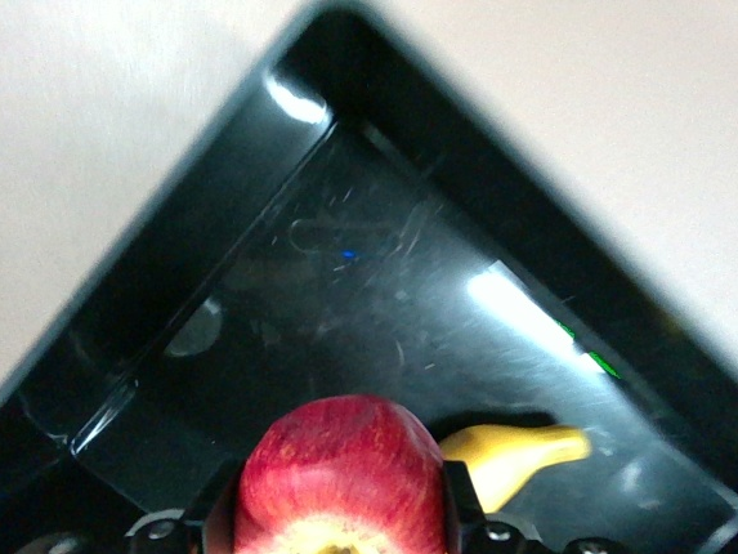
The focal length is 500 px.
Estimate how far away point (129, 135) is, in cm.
23.2
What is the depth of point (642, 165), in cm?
24.0
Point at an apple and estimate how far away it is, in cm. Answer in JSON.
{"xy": [339, 508], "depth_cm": 13.2}
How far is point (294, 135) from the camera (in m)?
0.20
